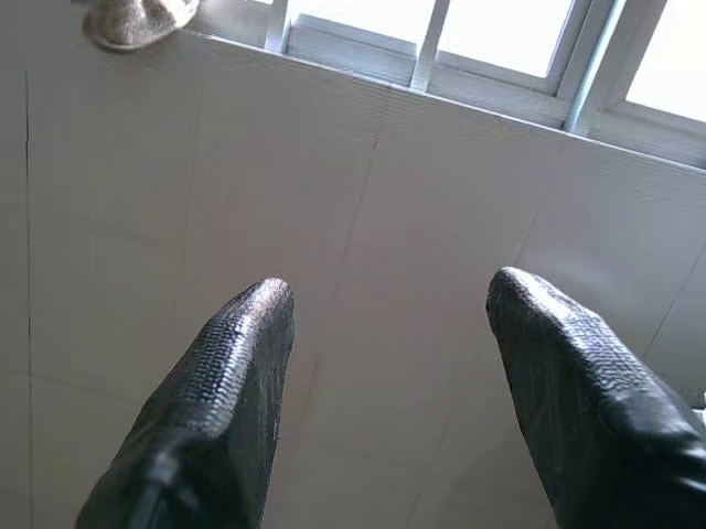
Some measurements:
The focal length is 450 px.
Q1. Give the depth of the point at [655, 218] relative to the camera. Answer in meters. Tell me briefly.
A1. The point at [655, 218] is at a depth of 0.476 meters.

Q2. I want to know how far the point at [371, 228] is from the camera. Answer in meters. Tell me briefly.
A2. The point at [371, 228] lies at roughly 0.498 meters from the camera.

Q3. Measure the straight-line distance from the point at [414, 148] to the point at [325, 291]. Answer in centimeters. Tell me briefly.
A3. As the crow flies, the point at [414, 148] to the point at [325, 291] is 19.2 centimeters.

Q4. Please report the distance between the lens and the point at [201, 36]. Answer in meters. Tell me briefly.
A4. In camera coordinates, the point at [201, 36] has a depth of 0.440 meters.

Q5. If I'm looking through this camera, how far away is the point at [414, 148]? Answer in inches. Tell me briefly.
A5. From the viewpoint of this photo, the point at [414, 148] is 18.3 inches away.

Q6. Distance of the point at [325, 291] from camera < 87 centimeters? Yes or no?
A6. Yes.

